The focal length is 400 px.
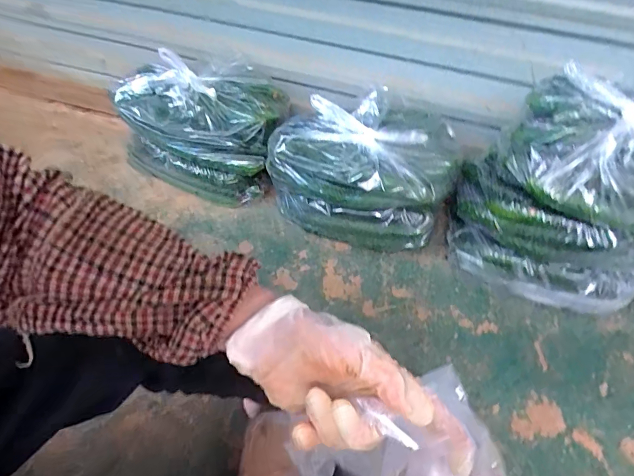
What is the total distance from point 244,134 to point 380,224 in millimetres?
399

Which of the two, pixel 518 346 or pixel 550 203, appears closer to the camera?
pixel 550 203

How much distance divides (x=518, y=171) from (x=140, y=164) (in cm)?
91.0

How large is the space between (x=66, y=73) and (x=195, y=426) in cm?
143.9

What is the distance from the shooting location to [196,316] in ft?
0.814

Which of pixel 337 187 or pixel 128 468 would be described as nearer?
pixel 128 468

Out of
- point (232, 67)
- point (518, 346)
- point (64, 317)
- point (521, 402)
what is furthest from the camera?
point (232, 67)

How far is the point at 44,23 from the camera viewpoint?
1.426 metres

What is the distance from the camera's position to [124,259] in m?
0.257

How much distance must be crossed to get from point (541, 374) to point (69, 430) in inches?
32.34

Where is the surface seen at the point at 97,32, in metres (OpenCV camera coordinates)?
(-0.783, -0.733, 1.420)

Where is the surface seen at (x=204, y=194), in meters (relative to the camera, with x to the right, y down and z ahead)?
(-0.291, -0.112, 1.033)

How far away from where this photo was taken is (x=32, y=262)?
0.787 ft

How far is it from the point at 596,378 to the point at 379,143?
61.0 centimetres

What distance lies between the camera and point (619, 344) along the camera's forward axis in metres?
0.798

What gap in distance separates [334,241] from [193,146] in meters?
0.404

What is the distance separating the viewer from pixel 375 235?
0.865 metres

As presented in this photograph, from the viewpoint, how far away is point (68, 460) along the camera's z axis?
608 millimetres

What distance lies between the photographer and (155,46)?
141.0 cm

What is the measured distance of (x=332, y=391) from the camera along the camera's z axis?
10.09 inches

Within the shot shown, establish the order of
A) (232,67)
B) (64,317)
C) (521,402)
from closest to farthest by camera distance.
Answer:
(64,317) < (521,402) < (232,67)

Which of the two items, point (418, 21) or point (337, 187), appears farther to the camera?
point (418, 21)

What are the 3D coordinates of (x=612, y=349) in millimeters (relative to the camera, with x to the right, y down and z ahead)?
(587, 222, 791)
